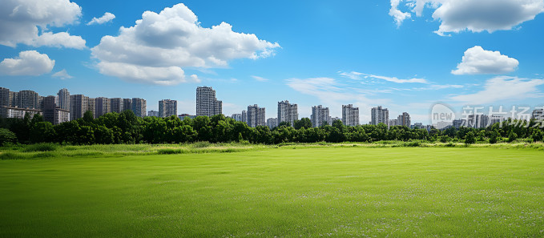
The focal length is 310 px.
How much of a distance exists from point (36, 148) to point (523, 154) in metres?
76.8

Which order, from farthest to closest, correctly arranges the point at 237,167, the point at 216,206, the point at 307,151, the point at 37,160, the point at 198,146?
the point at 198,146 → the point at 307,151 → the point at 37,160 → the point at 237,167 → the point at 216,206

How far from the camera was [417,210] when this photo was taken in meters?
12.1

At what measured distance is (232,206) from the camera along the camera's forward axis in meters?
13.4

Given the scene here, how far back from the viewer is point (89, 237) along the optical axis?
32.4 feet

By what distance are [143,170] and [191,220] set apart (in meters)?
19.4

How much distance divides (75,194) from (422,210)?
16944mm

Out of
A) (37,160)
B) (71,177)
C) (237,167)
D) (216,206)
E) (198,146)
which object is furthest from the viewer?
(198,146)

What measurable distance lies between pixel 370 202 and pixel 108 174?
69.9ft

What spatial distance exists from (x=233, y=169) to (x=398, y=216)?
747 inches

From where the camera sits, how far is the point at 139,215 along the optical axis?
12.4m

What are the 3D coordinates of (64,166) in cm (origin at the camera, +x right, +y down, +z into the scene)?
(-2142, 490, 3377)

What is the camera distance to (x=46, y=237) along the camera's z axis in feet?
32.9

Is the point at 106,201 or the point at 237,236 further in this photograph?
the point at 106,201

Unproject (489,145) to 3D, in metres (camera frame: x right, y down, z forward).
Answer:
(50.65, 6.18, 70.37)

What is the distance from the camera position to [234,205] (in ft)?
44.4

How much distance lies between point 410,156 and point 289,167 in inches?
894

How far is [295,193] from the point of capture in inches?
626

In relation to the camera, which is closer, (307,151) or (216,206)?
(216,206)

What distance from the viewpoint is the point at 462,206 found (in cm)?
1253

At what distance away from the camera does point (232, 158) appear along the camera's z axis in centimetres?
4374

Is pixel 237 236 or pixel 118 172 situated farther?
pixel 118 172

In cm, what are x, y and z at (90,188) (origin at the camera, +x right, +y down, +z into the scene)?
(-1044, 404, 1881)
